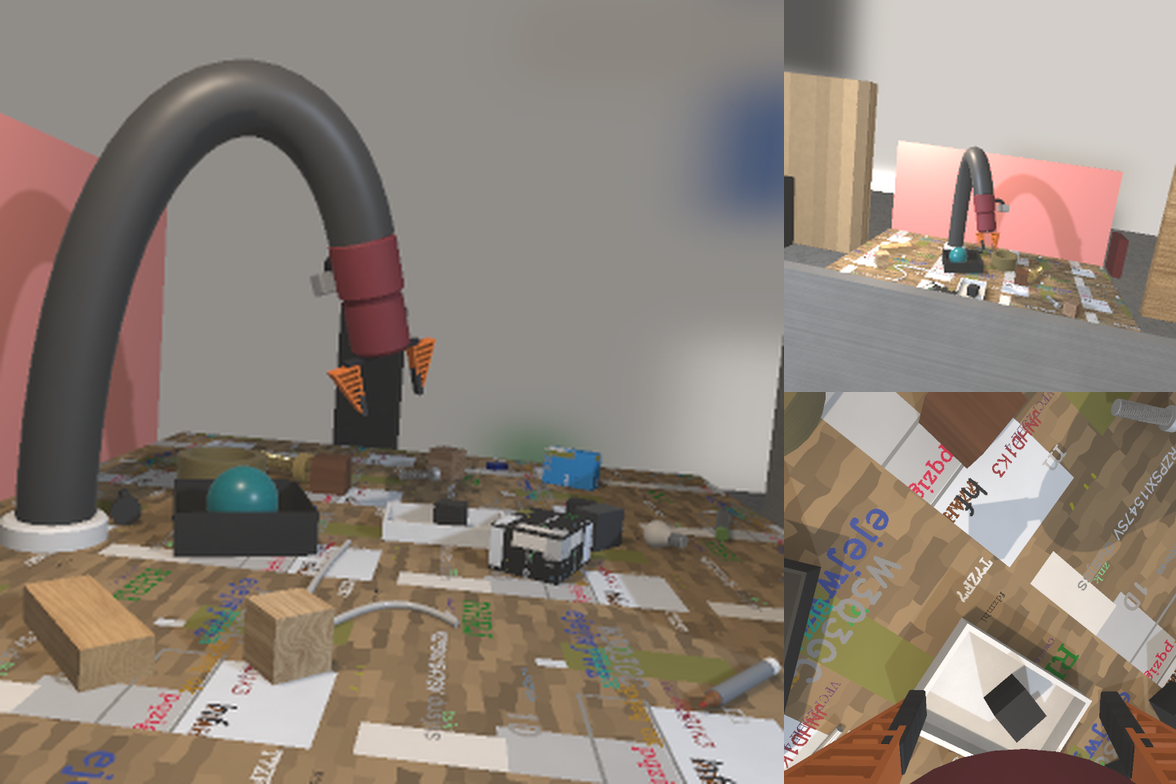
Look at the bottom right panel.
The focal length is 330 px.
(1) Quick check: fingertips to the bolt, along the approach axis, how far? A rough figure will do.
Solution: 166 mm
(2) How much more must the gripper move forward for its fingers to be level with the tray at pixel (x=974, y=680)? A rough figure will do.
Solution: 119 mm
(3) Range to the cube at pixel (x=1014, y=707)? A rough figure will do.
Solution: 235 mm
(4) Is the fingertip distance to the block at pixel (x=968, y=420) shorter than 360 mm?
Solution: yes
